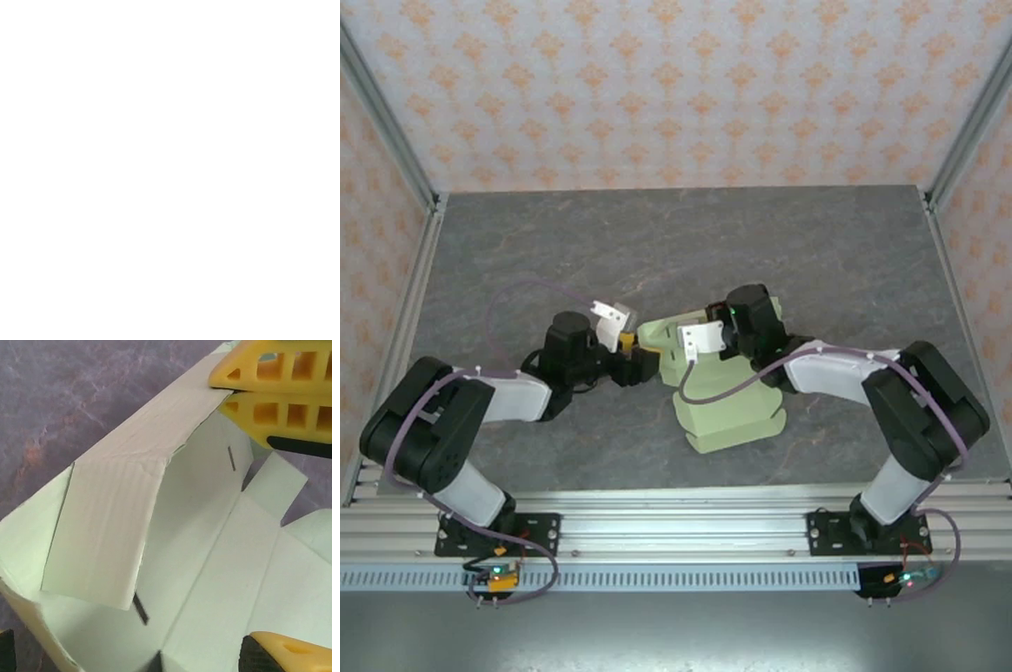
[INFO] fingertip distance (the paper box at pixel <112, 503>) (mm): 43
